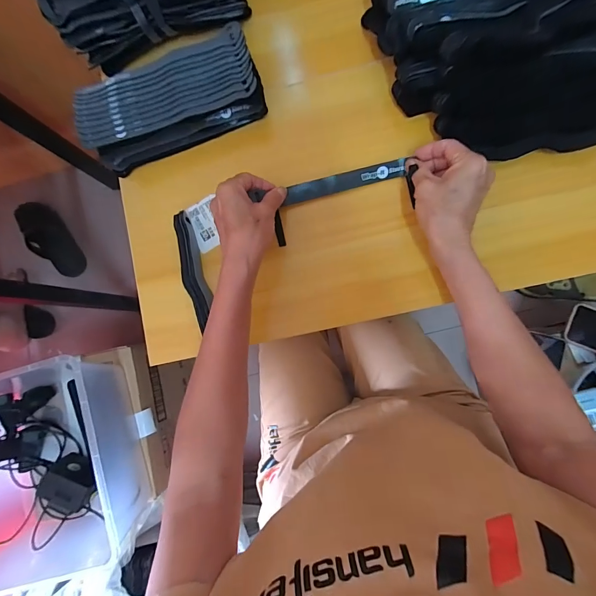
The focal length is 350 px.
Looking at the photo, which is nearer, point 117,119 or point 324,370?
point 117,119

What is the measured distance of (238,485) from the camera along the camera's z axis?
303mm

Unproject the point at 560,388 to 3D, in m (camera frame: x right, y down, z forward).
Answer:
(0.231, 0.080, 0.304)

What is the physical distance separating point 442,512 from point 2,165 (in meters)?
1.335

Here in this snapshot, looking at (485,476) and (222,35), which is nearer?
(485,476)

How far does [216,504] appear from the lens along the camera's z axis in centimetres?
27.7

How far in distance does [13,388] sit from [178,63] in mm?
647

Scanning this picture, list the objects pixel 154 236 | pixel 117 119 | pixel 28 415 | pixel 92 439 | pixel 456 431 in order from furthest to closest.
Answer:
pixel 28 415 → pixel 92 439 → pixel 154 236 → pixel 117 119 → pixel 456 431

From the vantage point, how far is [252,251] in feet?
1.055

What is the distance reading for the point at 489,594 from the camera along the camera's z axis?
0.168 m

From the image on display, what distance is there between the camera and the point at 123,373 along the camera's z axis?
63.8 centimetres

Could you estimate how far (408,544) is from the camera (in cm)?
20.2

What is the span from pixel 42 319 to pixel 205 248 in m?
0.812

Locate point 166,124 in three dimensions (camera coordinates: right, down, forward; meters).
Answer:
(-0.145, -0.192, 0.382)

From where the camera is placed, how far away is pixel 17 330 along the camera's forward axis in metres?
0.952

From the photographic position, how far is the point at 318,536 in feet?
0.750

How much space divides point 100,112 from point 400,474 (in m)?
0.470

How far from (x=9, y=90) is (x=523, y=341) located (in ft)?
2.959

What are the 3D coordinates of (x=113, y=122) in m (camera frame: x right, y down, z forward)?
(-0.204, -0.194, 0.382)

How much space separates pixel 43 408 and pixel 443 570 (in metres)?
0.720

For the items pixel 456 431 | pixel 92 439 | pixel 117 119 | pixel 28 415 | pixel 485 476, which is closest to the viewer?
pixel 485 476

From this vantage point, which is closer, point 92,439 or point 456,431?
point 456,431

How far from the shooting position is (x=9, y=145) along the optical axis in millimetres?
1001
